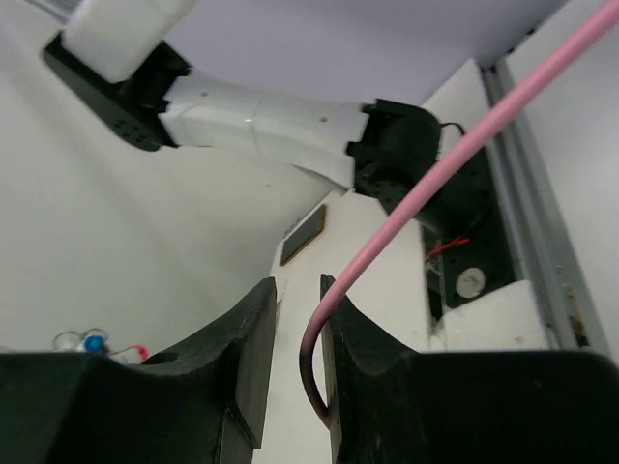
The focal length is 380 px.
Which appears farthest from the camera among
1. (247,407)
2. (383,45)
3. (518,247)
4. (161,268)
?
(161,268)

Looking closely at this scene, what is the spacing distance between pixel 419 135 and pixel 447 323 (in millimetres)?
171

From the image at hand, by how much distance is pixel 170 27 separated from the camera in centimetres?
28.0

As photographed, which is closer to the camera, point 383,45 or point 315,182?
point 383,45

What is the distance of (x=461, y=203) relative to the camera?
36.1 centimetres

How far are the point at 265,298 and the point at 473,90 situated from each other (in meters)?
0.49

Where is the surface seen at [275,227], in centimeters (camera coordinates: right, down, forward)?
(-8.5, -1.7, 89.9)

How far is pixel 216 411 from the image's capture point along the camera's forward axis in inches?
2.50

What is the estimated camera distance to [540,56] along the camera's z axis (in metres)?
0.42

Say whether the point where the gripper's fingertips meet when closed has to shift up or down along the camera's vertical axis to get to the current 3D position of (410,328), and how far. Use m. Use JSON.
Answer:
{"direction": "down", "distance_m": 0.077}

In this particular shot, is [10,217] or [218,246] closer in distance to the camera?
[10,217]

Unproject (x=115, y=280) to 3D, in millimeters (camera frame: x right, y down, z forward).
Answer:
(-428, 100, 831)

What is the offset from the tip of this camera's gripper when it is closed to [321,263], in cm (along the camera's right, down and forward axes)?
(2.3, 3.2, 54.1)

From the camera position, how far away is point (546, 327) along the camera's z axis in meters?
0.27

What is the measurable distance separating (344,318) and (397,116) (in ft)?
0.88

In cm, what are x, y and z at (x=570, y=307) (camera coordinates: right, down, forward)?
(17.8, 5.0, 26.0)

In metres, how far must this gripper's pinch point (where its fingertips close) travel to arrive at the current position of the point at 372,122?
0.23

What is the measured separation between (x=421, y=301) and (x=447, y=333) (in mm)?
62

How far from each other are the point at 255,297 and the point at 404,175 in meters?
0.23

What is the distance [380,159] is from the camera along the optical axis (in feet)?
1.03

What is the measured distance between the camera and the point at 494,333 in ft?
0.98

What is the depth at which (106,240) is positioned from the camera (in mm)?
807

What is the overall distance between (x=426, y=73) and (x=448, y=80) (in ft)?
0.12

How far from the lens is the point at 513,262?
31.6cm

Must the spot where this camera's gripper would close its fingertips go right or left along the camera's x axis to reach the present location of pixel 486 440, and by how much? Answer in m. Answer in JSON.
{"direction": "right", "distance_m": 0.019}

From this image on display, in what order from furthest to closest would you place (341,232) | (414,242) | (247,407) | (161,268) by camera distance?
(161,268) > (341,232) > (414,242) > (247,407)

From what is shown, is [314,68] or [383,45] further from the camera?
[314,68]
